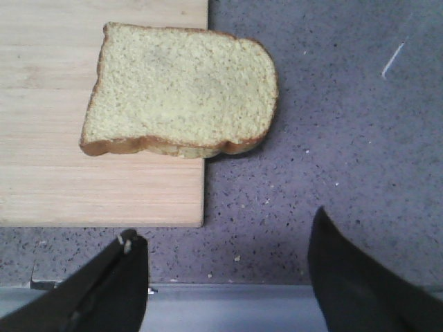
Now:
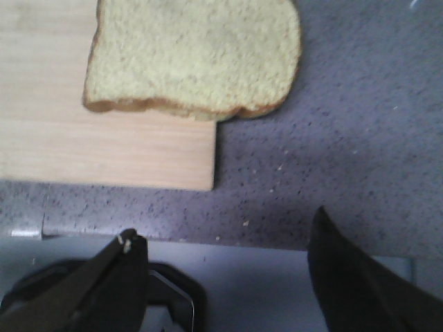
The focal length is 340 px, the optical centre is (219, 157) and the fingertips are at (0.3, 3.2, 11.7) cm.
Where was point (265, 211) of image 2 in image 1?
[256, 245]
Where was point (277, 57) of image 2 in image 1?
[257, 98]
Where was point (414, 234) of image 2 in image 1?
[405, 261]
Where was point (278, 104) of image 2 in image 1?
[260, 137]
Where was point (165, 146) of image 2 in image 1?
[156, 184]
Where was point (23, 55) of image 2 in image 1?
[28, 108]
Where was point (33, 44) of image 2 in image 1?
[38, 98]
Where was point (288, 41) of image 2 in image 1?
[266, 85]
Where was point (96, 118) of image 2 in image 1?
[92, 160]
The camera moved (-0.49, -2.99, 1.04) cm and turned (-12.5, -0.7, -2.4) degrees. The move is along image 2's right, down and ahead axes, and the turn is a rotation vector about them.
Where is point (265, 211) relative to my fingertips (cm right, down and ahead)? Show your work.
Same point in image 1: (256, 245)
Lens distortion: small
Corrected for the turn = (256, 245) rotated by (12.5, 0.7, 2.4) degrees = (257, 171)
Disparity in y = 171 - 211 = -40 px
Pixels from centre = 171 - 157 = 14 px
Depth = (focal length · move down - pixels from centre · move ahead) / disparity = (340 · (-2.99) - 14 · 1.04) / (-40) = (-1016.6 - 14.56) / (-40) = -1031.16 / (-40) = 25.8 cm
Right of the camera = (x - centre x) · depth / focal length = (265 - 219) · 25.8 / 340 = 3.5 cm
Down from the camera = (y - centre y) · depth / focal length = (211 - 157) · 25.8 / 340 = 4.1 cm
From the fingertips = (right, down, depth) - fingertips = (3.5, 4.1, 25.8) - (0.3, 3.2, 11.7) = (3.2, 0.9, 14.1) cm
Would the fingertips close on that exact spot? no
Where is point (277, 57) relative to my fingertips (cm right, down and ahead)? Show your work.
Same point in image 1: (257, 98)
Lens distortion: small
Corrected for the turn = (257, 98) rotated by (12.5, 0.7, 2.4) degrees = (268, 19)
Disparity in y = 19 - 57 = -38 px
Pixels from centre = 19 - 157 = -138 px
Depth = (focal length · move down - pixels from centre · move ahead) / disparity = (340 · (-2.99) - (-138) · 1.04) / (-38) = (-1016.6 - (-143.52)) / (-38) = -873.08 / (-38) = 23.0 cm
Right of the camera = (x - centre x) · depth / focal length = (277 - 219) · 23.0 / 340 = 3.9 cm
Down from the camera = (y - centre y) · depth / focal length = (57 - 157) · 23.0 / 340 = -6.8 cm
From the fingertips = (right, down, depth) - fingertips = (3.9, -6.8, 23.0) - (0.3, 3.2, 11.7) = (3.6, -10.0, 11.3) cm
Would the fingertips close on that exact spot? no
